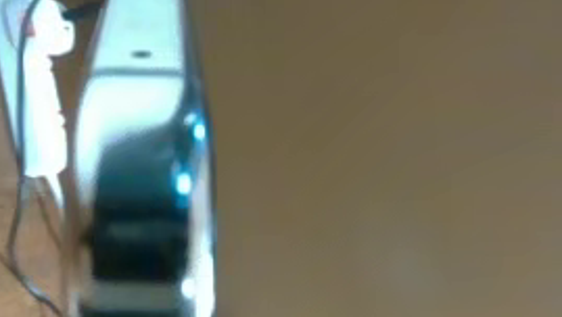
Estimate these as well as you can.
Find the distance between the surface at (469, 74) and the camera. Tell me briefly.
Somewhere near 85.5 cm.

Find the distance between the surface at (276, 174) and the camera. Tell me briefly.
Somewhere near 88.2 cm.

Find the distance between the surface at (59, 9) and the camera. Tell me briefly.
Somewhere near 56.8 cm.

